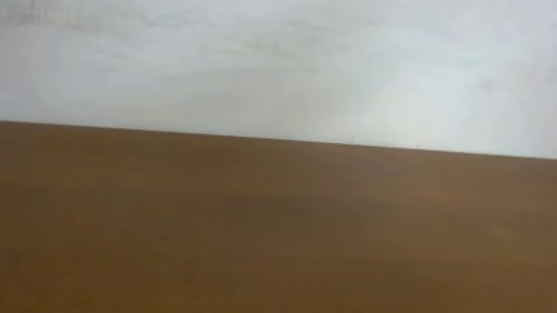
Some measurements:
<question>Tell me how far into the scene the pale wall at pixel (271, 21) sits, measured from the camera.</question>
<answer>about 58.6 cm</answer>
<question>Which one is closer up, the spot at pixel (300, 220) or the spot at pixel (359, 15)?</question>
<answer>the spot at pixel (300, 220)</answer>
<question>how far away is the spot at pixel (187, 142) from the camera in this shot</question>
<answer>about 60.0 cm</answer>
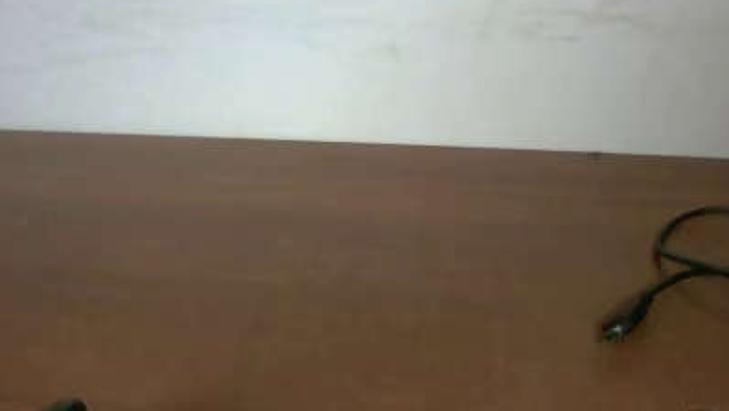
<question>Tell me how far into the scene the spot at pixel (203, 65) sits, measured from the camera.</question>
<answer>about 63.1 cm</answer>
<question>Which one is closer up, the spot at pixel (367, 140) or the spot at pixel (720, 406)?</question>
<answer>the spot at pixel (720, 406)</answer>
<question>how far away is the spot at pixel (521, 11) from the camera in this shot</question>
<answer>about 55.7 cm</answer>
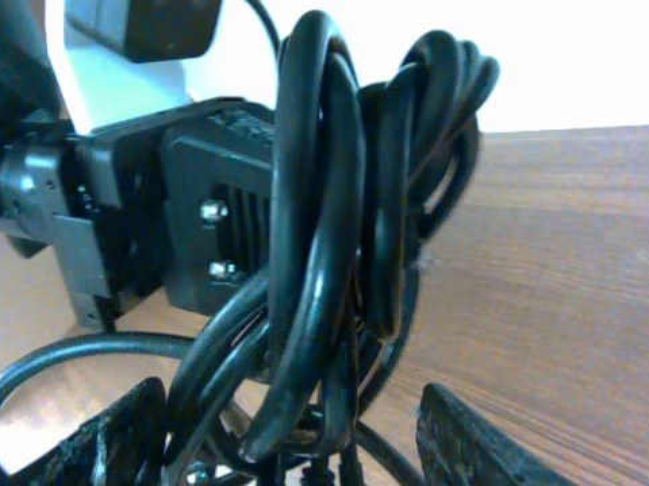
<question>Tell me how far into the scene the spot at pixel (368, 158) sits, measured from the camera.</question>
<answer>about 7.1 cm</answer>
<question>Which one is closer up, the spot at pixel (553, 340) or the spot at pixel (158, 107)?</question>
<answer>the spot at pixel (158, 107)</answer>
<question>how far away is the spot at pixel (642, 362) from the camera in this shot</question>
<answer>about 38.3 cm</answer>
